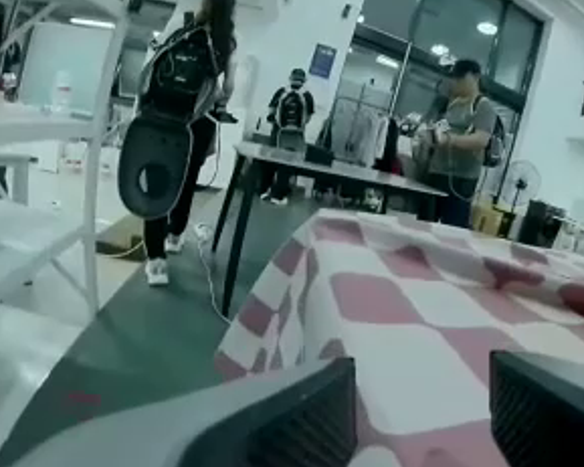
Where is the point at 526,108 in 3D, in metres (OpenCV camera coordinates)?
(4.232, -2.433, 4.247)

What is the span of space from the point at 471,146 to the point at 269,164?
126.3 cm

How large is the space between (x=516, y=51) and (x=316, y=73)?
13.189 ft

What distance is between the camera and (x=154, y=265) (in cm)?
180.6

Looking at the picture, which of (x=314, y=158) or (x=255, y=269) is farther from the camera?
(x=255, y=269)

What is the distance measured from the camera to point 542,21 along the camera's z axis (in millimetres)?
3754

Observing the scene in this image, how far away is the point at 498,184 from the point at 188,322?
5.572 metres

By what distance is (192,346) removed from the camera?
4.367 ft

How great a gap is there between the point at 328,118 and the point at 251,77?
1.174 meters

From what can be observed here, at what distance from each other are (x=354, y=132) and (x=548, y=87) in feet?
13.300

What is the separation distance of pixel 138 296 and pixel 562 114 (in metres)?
6.956

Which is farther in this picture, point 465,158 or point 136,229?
point 136,229

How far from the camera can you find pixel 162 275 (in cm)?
179.8

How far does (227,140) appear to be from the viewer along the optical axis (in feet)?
12.691

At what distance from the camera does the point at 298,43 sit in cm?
391.5

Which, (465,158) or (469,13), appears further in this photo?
(469,13)

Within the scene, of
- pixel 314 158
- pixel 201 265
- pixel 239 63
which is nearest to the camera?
pixel 314 158

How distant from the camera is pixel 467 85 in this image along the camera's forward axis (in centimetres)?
171.6

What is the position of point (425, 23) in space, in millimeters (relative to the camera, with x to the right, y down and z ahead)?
(1940, -3547, 4052)

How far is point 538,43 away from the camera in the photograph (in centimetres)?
394.6

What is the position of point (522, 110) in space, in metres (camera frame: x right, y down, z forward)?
(4.238, -2.436, 4.374)

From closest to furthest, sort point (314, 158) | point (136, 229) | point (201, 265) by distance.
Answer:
point (314, 158) < point (201, 265) < point (136, 229)

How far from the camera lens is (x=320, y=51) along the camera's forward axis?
12.952 ft
